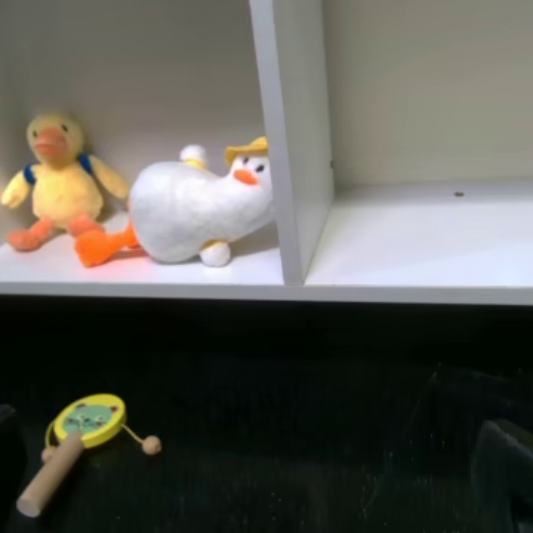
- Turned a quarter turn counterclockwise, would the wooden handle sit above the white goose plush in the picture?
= no
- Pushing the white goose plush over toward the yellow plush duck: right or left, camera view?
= left
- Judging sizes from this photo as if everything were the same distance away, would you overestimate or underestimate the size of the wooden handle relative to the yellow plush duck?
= overestimate
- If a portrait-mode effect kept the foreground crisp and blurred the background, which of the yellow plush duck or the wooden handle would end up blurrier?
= the yellow plush duck
